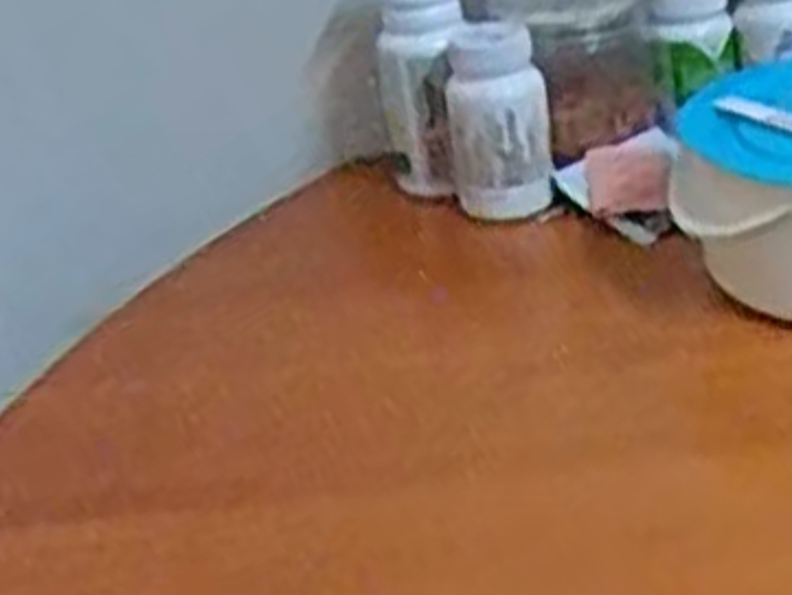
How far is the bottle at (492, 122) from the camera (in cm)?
77.7
